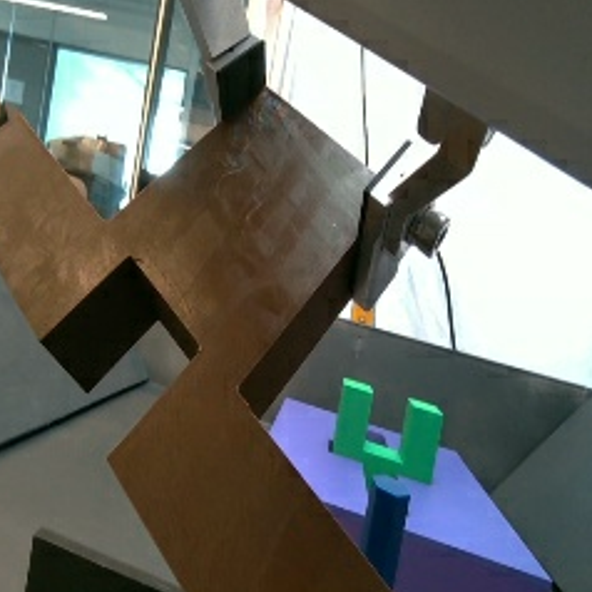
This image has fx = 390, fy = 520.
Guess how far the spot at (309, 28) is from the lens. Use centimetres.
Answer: about 76.4 cm
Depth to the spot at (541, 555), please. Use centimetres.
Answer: about 43.0 cm
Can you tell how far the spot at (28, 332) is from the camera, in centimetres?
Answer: about 42.9 cm
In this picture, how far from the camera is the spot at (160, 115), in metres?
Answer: about 2.546 m
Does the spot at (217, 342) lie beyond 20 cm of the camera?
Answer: nope
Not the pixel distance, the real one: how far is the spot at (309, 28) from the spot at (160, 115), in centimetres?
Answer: about 207.2 cm
